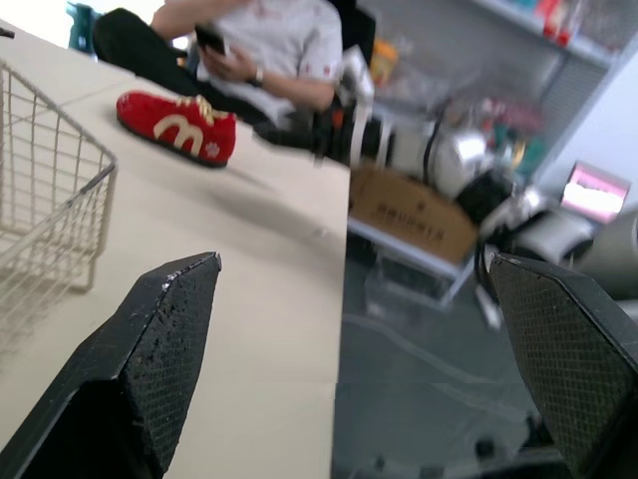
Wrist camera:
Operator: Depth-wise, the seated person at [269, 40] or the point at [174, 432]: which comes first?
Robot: point at [174, 432]
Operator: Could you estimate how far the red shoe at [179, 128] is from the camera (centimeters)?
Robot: 46.9
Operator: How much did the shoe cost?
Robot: I can't tell the shoe's price from a photo.
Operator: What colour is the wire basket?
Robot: The wire basket is off-white.
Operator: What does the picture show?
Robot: A gripper's view over a pale tabletop with a wire basket and a red shoe, with a seated person holding a phone and a robot arm behind.
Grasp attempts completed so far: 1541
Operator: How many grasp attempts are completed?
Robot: 1541 grasp attempts
